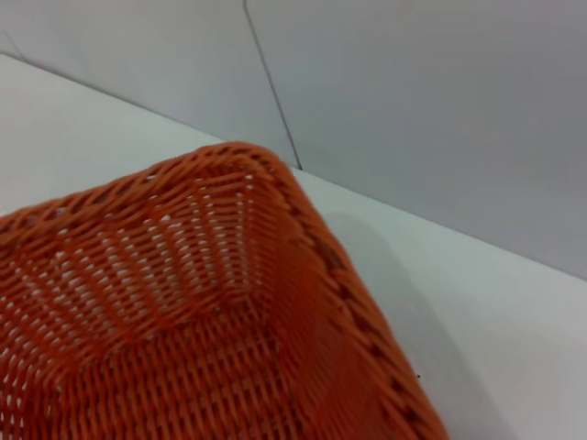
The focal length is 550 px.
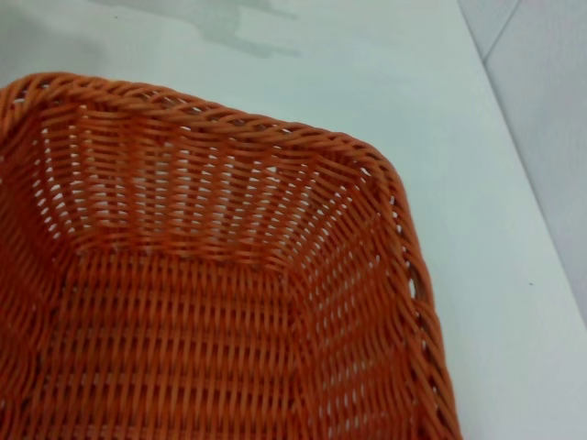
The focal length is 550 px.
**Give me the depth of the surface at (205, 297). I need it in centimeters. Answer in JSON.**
{"answer_cm": 31.0}

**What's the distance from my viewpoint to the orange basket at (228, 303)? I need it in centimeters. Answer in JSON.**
{"answer_cm": 31.1}

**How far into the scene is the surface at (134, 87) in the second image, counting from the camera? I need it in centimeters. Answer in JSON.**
{"answer_cm": 26.2}

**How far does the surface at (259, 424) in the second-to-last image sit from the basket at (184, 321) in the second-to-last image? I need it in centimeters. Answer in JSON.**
{"answer_cm": 7.7}

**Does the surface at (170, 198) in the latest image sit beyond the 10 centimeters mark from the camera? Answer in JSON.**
{"answer": true}

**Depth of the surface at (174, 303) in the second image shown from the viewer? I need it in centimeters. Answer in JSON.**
{"answer_cm": 30.2}

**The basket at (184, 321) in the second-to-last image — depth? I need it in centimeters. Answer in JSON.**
{"answer_cm": 31.6}

